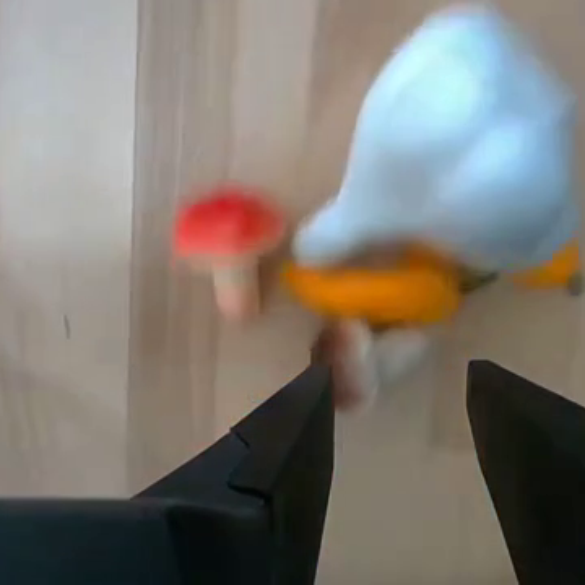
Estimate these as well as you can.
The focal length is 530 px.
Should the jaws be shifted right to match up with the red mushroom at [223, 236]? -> no
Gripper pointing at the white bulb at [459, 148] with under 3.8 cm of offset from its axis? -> no
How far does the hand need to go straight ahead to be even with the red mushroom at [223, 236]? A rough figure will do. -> Around 3 cm forward.
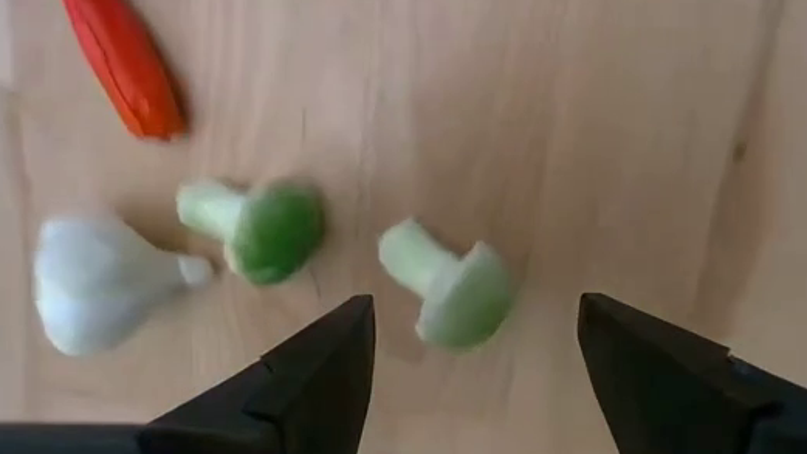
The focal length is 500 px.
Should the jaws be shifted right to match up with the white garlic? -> no
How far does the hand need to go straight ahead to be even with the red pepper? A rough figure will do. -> Around 3 cm forward.
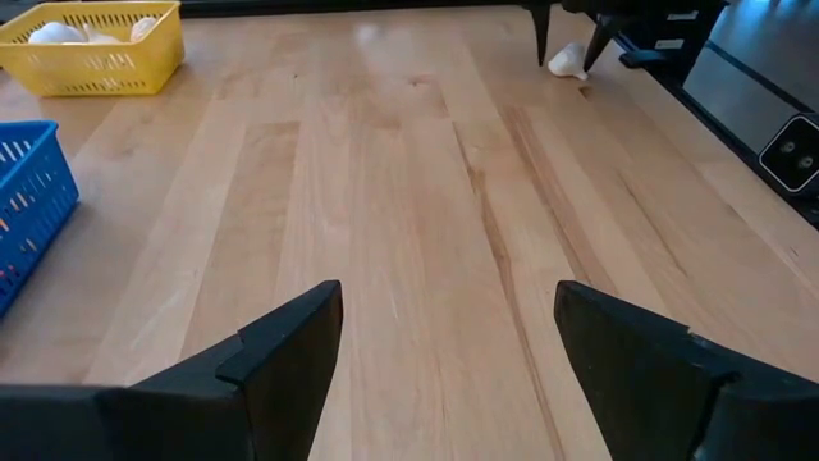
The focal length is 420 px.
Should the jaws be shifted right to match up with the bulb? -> yes
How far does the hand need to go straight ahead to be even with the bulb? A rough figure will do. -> Around 37 cm forward.
